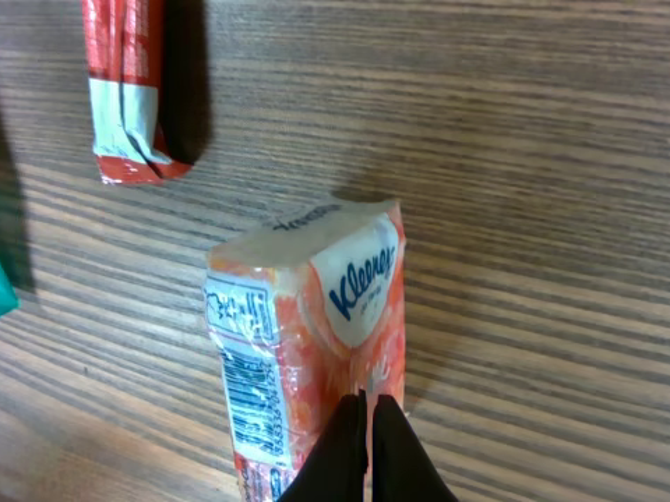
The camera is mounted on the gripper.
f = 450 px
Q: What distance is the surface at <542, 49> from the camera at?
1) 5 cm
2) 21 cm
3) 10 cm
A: 3
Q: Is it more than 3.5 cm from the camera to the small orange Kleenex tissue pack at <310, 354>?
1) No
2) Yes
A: 2
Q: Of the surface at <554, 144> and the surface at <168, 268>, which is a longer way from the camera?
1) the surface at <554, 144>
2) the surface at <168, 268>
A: 2
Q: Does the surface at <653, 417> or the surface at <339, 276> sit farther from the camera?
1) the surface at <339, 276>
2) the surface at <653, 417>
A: 2
